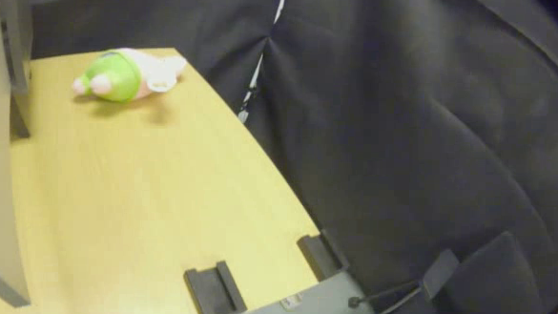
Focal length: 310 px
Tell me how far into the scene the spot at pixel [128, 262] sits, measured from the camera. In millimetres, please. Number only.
324
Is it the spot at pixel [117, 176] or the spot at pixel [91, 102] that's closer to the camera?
spot at pixel [117, 176]
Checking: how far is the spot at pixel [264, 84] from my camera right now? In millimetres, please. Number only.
1380
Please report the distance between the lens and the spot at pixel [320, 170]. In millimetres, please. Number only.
1345
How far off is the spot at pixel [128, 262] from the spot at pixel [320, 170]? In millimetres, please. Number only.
1087
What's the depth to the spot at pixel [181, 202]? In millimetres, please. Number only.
433
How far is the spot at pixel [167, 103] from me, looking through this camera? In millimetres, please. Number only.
616
